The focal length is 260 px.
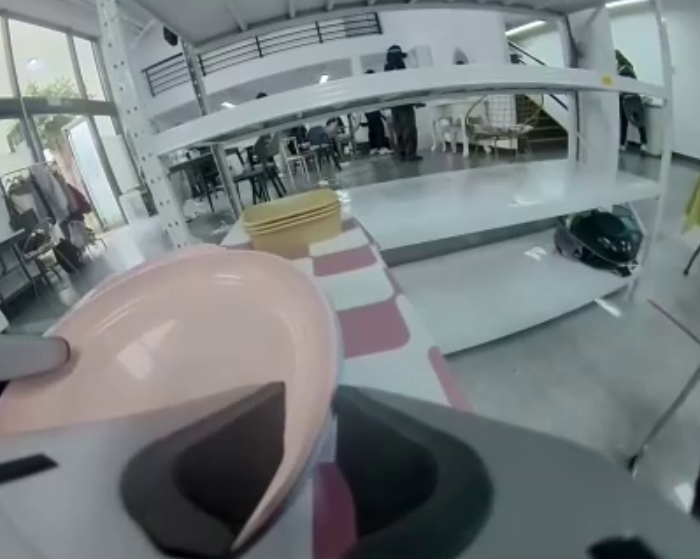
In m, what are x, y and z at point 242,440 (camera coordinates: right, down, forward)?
(-0.032, 0.052, 0.074)

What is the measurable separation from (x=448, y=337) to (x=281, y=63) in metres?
6.052

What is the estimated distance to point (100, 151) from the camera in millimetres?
3179

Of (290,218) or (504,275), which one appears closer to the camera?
(290,218)

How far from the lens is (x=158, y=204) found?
54.0 cm

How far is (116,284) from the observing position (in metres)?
0.178

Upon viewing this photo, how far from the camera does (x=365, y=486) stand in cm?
8.3

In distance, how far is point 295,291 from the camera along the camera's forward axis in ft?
0.533

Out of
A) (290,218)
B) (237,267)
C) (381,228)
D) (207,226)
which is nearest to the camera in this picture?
(237,267)

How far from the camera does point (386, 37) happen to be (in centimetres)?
451.1

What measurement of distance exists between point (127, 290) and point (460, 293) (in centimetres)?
122.8

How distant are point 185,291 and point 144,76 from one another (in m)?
7.104

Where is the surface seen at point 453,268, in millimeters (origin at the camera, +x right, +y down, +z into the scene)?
(533, -50, 1344)

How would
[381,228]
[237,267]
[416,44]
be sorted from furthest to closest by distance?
[416,44], [381,228], [237,267]

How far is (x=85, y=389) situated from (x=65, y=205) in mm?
4342

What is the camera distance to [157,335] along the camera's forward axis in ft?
0.585

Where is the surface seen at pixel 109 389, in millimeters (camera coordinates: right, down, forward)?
(-171, 86, 140)

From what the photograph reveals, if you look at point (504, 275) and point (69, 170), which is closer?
point (504, 275)

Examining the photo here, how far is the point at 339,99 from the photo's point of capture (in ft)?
1.650

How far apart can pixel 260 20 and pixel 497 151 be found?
11.954 feet

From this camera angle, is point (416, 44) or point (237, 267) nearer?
point (237, 267)

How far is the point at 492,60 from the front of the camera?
268.2 cm

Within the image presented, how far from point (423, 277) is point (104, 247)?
4.332m
